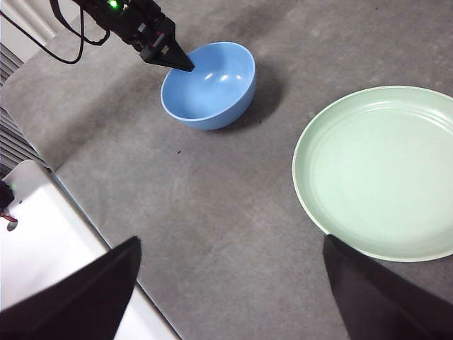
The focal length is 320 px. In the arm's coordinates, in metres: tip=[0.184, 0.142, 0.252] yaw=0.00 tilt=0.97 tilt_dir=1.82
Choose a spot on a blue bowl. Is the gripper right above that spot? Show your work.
Blue bowl: at (207, 98)
Spot straight below the gripper: (311, 321)
Offset right in the image: about -0.111 m
Offset up in the image: about 0.298 m
Image right, in the arm's axes = (cos(yaw), sin(yaw)) = (cos(0.00), sin(0.00)) = (1.000, 0.000)
Image up, in the arm's axes = (-sin(yaw), cos(yaw)) = (0.000, 1.000)
Move = offset right * image right + offset up * image up = -0.111 * (1.000, 0.000) + 0.298 * (0.000, 1.000) = (-0.111, 0.298) m
Target = tip + move = (0.184, 0.142) + (-0.111, 0.298) = (0.073, 0.440) m
Length of the move = sqrt((-0.111)^2 + 0.298^2) = 0.318 m
Lined up (within 0.02 m)? 0.318 >= 0.02, so no
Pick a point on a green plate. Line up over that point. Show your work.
Green plate: at (373, 159)
Spot straight below the gripper: (311, 321)
Offset right in the image: about 0.089 m
Offset up in the image: about 0.159 m
Image right, in the arm's axes = (cos(yaw), sin(yaw)) = (cos(0.00), sin(0.00)) = (1.000, 0.000)
Image up, in the arm's axes = (-sin(yaw), cos(yaw)) = (0.000, 1.000)
Move = offset right * image right + offset up * image up = 0.089 * (1.000, 0.000) + 0.159 * (0.000, 1.000) = (0.089, 0.159) m
Target = tip + move = (0.184, 0.142) + (0.089, 0.159) = (0.273, 0.301) m
Length of the move = sqrt(0.089^2 + 0.159^2) = 0.182 m
Lined up to begin with (within 0.02 m)? 0.182 >= 0.02, so no
